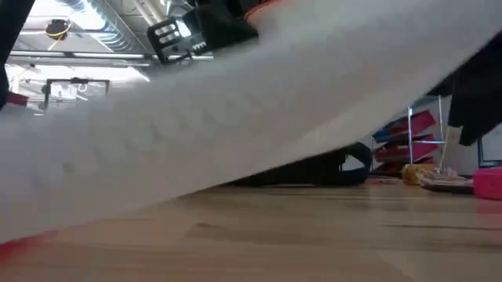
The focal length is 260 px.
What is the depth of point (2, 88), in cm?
39.3
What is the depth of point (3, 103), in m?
0.399
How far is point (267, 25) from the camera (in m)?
0.276
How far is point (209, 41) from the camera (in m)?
0.267
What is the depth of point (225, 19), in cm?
24.0
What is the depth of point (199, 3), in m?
0.273
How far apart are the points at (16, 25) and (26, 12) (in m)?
0.026
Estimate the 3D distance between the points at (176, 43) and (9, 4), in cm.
30.3
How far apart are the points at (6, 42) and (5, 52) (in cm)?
1.4
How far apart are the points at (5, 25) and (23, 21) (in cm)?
2.7
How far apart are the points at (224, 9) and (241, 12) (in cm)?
1.7
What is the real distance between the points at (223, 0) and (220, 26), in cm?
3.9
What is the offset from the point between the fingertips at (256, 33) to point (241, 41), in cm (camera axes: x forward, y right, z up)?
2.1, -1.3, 0.1
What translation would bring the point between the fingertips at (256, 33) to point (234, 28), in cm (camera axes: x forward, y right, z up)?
1.7, -1.9, 1.1
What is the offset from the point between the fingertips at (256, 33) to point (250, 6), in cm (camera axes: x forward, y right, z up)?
2.9, -0.5, 3.8
